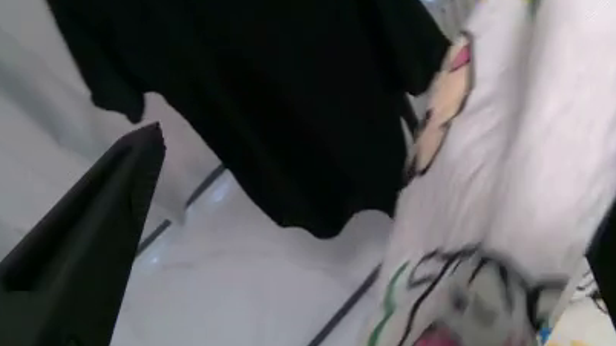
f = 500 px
[INFO] range delta the spot at pixel [363, 186] minus the spot at pixel [154, 74]: 18 cm.
[INFO] dist the spot at pixel [363, 186] to the spot at pixel [154, 74]: 41 cm.
[INFO] depth reading for the spot at pixel [301, 264]: 139 cm.
[INFO] measured distance the spot at pixel [203, 115] to the spot at pixel [301, 264]: 71 cm.
[INFO] closer to camera (the spot at pixel [192, 158] vs the spot at pixel [227, 320]): The spot at pixel [227, 320].
